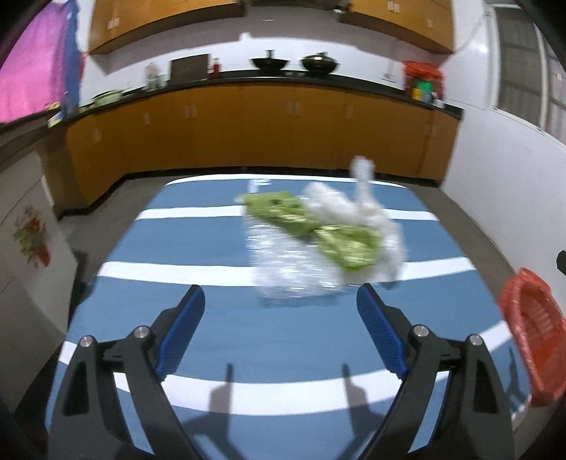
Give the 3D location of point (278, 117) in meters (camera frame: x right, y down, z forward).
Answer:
(-0.023, -0.800, 1.378)

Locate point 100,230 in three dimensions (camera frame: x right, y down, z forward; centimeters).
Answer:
(-115.5, -0.6, 102.6)

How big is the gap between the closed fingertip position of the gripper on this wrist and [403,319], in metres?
0.075

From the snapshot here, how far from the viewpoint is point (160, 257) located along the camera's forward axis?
0.242 m

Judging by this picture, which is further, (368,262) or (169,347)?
(368,262)

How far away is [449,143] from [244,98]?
1784mm

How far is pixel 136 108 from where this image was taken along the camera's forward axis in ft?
3.967

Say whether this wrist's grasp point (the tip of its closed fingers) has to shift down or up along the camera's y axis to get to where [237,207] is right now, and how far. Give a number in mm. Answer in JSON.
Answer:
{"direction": "up", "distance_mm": 73}

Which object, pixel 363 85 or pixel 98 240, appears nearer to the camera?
pixel 98 240

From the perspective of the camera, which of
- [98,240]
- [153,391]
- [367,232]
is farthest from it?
[98,240]

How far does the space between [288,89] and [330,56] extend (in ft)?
2.538

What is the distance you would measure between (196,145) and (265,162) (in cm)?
55.3

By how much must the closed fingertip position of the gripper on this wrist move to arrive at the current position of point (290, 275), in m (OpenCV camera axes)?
(0.009, 0.011, 0.097)

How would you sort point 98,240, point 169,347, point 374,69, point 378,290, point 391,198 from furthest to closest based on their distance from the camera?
point 374,69 > point 98,240 > point 391,198 > point 378,290 > point 169,347

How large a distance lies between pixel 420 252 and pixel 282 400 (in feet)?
0.855

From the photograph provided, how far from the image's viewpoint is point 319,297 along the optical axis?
0.210 meters

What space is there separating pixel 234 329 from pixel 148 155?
1.821 meters

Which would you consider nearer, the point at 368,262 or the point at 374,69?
the point at 368,262

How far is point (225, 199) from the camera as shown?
35.9cm

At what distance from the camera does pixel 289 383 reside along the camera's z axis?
0.459 feet

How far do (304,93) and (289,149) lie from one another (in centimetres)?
43.4

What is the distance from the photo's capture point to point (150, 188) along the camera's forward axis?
4.793ft

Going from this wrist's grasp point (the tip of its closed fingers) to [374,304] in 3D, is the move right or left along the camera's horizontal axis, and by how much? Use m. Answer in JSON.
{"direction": "right", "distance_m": 0.042}

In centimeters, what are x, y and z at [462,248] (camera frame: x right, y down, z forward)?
(114.7, 10.4, 102.7)

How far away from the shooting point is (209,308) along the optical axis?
192 millimetres

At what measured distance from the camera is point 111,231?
1030mm

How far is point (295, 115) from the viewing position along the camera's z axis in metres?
1.371
